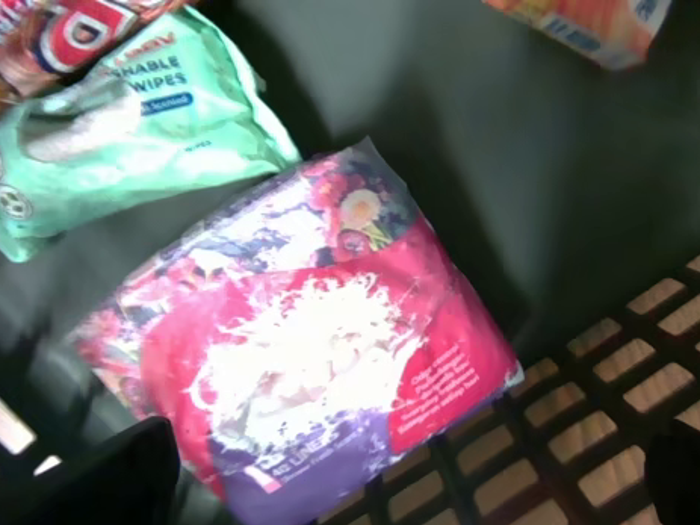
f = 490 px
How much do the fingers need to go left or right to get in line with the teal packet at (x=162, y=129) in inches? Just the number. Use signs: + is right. -3.4
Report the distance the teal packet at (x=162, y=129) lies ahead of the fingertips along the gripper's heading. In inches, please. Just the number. 4.2
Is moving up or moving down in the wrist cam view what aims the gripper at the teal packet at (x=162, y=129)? up
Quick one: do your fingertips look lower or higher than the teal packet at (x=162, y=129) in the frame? lower
